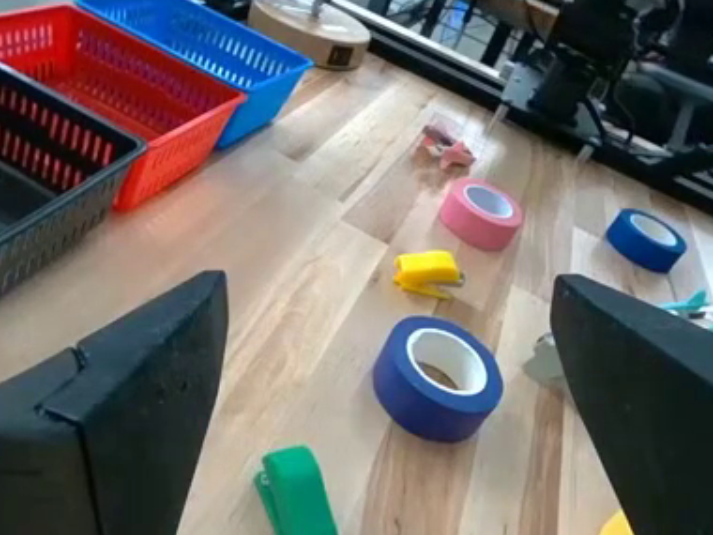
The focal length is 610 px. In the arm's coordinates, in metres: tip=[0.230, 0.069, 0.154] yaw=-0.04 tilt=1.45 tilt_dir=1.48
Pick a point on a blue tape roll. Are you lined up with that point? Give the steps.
Blue tape roll: at (436, 410)
Going straight down, the gripper lands: below the picture
Offset right in the picture ≈ 0.083 m
Offset up in the picture ≈ 0.120 m
Picture right, in the arm's axes = (cos(yaw), sin(yaw)) = (cos(-0.04), sin(-0.04)) = (0.999, -0.040)
Picture up, in the arm's axes = (-sin(yaw), cos(yaw)) = (0.040, 0.999)
Move = offset right · picture right + offset up · picture up = 0.083 · (0.999, -0.040) + 0.120 · (0.040, 0.999) = (0.088, 0.117) m
Target = tip + move = (0.230, 0.069) + (0.088, 0.117) = (0.318, 0.186) m
Length of the move = √(0.088² + 0.117²) = 0.146 m
Lined up (within 0.02 m)? 0.146 ≥ 0.02, so no
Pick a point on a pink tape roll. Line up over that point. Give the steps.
Pink tape roll: at (481, 213)
Going straight down, the gripper lands: below the picture
Offset right in the picture ≈ 0.142 m
Offset up in the picture ≈ 0.315 m
Picture right, in the arm's axes = (cos(yaw), sin(yaw)) = (cos(-0.04), sin(-0.04)) = (0.999, -0.040)
Picture up, in the arm's axes = (-sin(yaw), cos(yaw)) = (0.040, 0.999)
Move = offset right · picture right + offset up · picture up = 0.142 · (0.999, -0.040) + 0.315 · (0.040, 0.999) = (0.154, 0.309) m
Target = tip + move = (0.230, 0.069) + (0.154, 0.309) = (0.384, 0.378) m
Length of the move = √(0.154² + 0.309²) = 0.345 m
Lined up before moving (within 0.02 m)? 0.345 ≥ 0.02, so no
